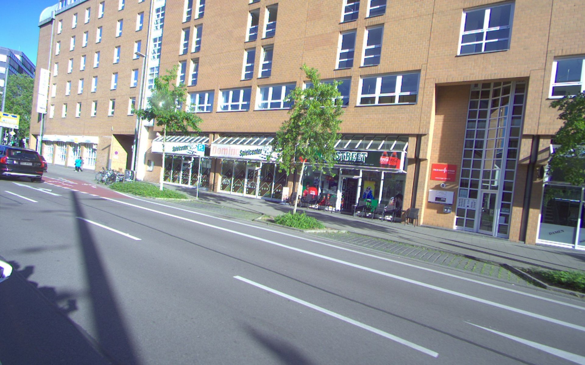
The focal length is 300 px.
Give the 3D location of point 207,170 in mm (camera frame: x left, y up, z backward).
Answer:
(7283, 1667, -25439)

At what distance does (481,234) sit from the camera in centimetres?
1519

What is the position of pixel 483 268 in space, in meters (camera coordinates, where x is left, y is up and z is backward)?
(-5.48, -2.17, -8.69)

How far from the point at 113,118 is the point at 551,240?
1470 inches

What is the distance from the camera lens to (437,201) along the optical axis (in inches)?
641

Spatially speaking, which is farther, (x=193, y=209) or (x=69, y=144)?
(x=69, y=144)

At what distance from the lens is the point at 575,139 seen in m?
7.53

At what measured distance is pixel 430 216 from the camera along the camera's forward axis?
54.0 feet

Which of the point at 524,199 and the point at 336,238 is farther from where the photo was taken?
the point at 524,199

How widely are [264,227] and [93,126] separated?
3250 centimetres

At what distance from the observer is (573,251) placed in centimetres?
1285

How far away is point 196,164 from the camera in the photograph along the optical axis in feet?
106

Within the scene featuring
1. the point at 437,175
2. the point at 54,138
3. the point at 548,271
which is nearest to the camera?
the point at 548,271

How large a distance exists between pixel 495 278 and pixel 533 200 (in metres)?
8.34

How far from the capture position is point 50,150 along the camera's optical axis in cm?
4110

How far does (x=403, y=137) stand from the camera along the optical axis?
17.0 m

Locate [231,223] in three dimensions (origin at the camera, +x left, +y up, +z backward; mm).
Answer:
(2423, -1203, -11601)

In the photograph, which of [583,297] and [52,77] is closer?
[583,297]

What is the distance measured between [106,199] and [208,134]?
41.8ft

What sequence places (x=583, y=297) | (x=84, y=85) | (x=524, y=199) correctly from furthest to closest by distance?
(x=84, y=85) → (x=524, y=199) → (x=583, y=297)

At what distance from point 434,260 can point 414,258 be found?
60 centimetres

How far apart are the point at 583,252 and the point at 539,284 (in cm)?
800

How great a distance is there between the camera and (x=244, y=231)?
1004 centimetres
